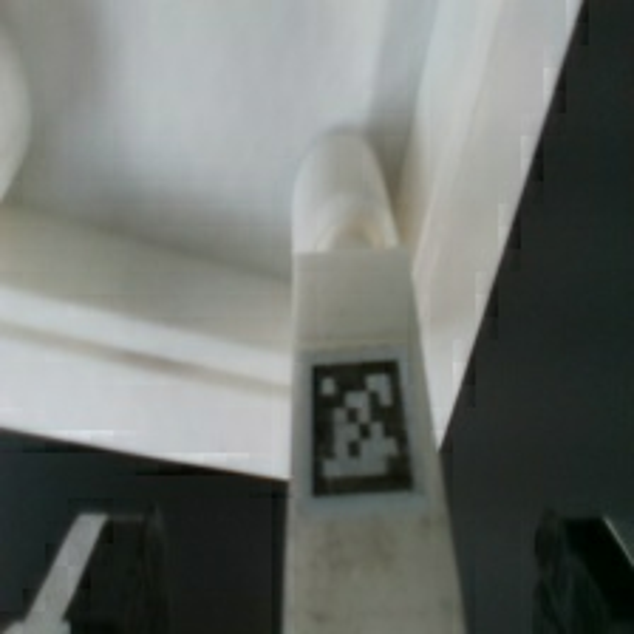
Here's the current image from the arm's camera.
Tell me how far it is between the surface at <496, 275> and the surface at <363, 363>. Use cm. 9.4
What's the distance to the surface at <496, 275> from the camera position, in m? 0.172
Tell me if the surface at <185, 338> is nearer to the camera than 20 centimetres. yes
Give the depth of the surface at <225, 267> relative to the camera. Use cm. 15.6
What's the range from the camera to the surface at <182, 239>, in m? 0.152
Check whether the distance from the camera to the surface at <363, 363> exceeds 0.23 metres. no
